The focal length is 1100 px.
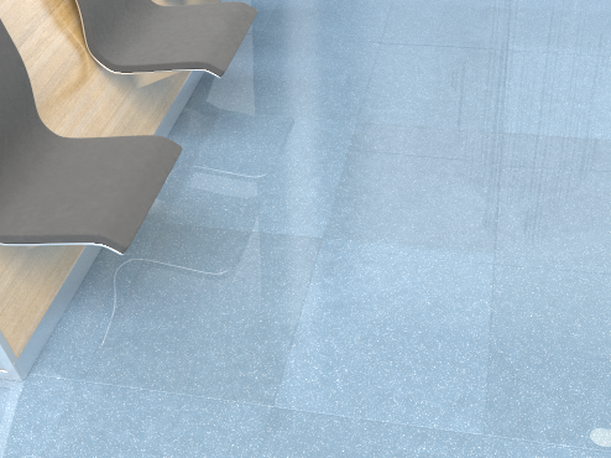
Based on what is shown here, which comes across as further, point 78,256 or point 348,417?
point 78,256

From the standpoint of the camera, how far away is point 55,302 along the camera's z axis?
115 inches

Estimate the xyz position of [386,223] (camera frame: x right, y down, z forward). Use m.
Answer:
(0.24, -0.02, 3.31)

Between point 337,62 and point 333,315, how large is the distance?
5.21ft

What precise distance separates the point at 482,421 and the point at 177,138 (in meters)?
1.63

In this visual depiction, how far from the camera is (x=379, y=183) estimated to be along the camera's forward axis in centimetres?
351

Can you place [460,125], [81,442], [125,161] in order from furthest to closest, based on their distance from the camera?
[460,125], [125,161], [81,442]

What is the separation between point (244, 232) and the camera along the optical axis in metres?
3.28

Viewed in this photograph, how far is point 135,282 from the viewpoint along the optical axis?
3.06m

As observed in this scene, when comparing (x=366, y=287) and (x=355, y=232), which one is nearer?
(x=366, y=287)

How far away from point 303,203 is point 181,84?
0.86 meters

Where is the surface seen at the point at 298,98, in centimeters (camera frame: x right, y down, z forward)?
(-3, -48, 401)

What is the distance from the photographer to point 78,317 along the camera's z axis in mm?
2929

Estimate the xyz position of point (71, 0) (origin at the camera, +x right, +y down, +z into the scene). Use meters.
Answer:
(-0.72, -0.71, 3.33)

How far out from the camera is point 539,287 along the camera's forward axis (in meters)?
3.04

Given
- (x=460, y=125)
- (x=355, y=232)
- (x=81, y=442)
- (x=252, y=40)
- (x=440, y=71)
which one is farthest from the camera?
(x=252, y=40)

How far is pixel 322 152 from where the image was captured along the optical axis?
12.1 ft

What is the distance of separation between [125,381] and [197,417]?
23 centimetres

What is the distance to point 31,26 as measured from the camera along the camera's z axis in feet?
10.1

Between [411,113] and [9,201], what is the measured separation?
1.68 metres

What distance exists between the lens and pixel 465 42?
4.41m

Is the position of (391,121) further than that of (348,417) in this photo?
Yes

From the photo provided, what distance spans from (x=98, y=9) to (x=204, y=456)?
154 cm
